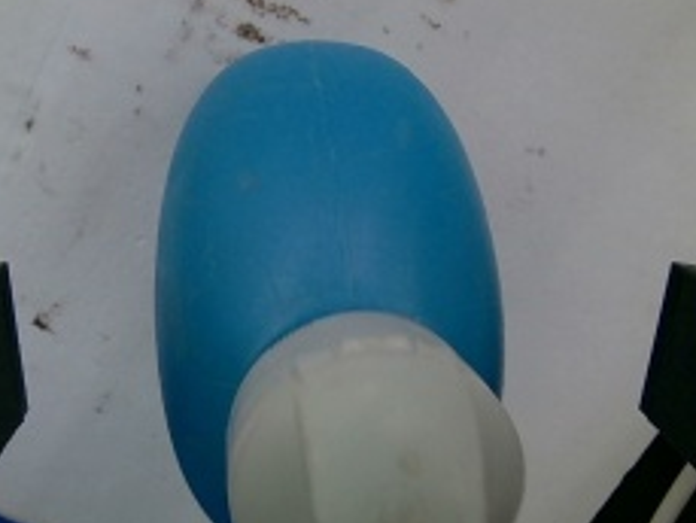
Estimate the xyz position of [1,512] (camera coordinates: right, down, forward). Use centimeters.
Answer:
(-14.6, 10.6, 26.1)

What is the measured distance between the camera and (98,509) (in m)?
0.269

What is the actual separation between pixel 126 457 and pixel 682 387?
228mm

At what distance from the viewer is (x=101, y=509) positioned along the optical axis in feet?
0.884

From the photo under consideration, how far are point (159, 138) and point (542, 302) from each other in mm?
168

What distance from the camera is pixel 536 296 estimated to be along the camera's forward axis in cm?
28.2

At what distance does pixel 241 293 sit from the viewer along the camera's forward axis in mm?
84

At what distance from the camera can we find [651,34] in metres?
0.261

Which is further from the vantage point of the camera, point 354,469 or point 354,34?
point 354,34

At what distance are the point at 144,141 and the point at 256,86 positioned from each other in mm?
155

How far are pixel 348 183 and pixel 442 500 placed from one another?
0.041m

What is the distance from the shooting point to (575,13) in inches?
10.01

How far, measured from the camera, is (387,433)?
0.065 m

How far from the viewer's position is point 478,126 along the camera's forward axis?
0.259m

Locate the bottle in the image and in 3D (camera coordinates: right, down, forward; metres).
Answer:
[329,214], at (-0.003, -0.006, 0.085)

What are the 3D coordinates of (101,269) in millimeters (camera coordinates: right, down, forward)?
(-95, 3, 246)

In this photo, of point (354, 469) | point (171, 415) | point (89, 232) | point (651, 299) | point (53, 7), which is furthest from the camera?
point (651, 299)

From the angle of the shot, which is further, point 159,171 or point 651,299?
point 651,299
